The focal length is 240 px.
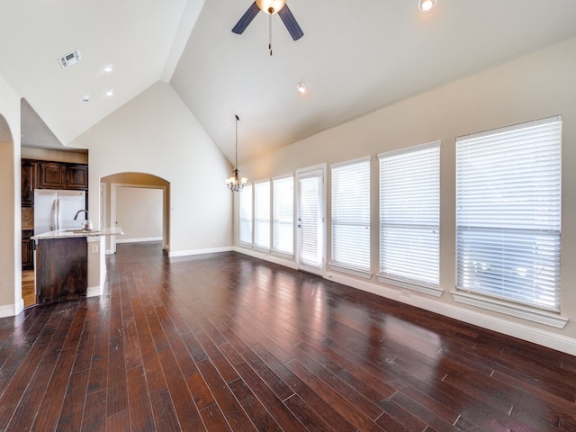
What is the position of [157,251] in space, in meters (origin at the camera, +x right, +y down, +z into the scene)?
(-4.47, 1.21, 8.25)

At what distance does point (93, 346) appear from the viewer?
240cm

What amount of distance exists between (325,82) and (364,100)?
0.70 meters

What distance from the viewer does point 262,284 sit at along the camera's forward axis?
445 cm

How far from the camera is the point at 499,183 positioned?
270cm

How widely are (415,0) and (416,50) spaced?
518mm

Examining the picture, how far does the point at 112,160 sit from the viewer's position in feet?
20.0

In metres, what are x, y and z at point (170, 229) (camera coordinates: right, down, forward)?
(-3.46, 0.41, 7.11)

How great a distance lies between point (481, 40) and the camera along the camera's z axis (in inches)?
101

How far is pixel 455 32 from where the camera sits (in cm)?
259

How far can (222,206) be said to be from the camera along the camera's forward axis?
8047 millimetres

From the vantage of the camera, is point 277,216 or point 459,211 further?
point 277,216

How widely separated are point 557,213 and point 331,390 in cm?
272

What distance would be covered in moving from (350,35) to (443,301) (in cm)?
365

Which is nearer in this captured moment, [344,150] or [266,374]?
[266,374]

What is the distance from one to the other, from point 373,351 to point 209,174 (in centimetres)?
685

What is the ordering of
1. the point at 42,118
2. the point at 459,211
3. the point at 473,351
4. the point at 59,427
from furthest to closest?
the point at 42,118 > the point at 459,211 > the point at 473,351 > the point at 59,427

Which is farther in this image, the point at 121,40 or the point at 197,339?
the point at 121,40

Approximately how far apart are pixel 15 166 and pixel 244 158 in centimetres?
502

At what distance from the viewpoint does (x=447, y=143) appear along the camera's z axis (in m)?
3.07

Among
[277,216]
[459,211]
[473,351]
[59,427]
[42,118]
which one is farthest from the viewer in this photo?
[277,216]

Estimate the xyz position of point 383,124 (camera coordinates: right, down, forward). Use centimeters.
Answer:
(149, -142, 376)

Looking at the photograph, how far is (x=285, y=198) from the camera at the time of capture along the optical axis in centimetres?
598
